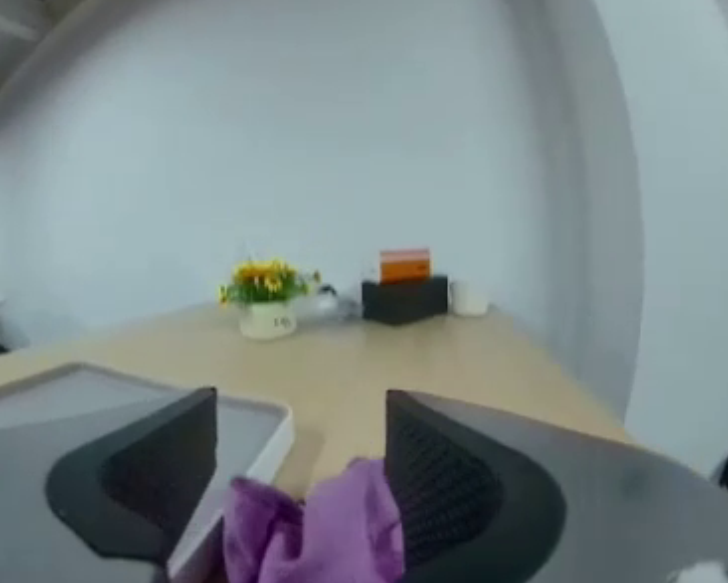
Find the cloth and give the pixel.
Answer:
[311,558]

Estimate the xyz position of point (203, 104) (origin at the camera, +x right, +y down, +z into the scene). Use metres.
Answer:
(-0.604, -0.723, 0.913)

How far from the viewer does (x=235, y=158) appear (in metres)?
0.938

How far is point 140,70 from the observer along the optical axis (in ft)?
3.023

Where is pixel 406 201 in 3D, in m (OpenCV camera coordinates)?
(0.134, -0.267, 0.889)

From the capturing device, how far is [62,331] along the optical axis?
134.9 cm

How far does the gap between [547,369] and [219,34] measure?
145.8cm

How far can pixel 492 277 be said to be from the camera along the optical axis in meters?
0.896

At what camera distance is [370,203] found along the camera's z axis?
2.969 ft

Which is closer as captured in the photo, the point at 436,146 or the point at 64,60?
the point at 436,146

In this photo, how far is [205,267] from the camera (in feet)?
3.413

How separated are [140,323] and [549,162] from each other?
1278 mm

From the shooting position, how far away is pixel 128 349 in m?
0.496

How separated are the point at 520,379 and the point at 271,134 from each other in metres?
0.976

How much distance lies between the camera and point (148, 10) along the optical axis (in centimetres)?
84.4

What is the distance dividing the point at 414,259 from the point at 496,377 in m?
0.370

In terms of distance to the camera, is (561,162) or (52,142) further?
(52,142)

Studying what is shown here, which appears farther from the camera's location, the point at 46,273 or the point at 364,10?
the point at 46,273
